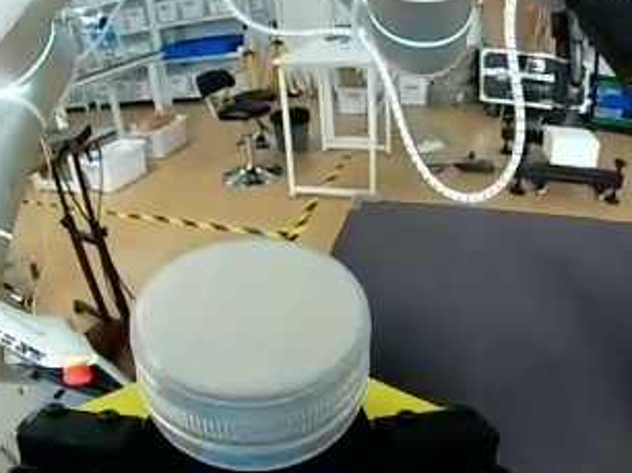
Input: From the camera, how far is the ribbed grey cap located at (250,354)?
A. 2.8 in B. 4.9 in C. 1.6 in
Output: A
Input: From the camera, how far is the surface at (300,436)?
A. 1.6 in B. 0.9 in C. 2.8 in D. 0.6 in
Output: C
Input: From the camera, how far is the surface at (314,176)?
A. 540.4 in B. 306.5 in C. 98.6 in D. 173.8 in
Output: C
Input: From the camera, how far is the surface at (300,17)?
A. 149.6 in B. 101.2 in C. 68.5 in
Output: A
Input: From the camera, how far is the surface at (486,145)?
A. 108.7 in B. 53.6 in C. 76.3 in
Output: A
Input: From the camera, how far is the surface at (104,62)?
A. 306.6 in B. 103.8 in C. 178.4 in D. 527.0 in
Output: B
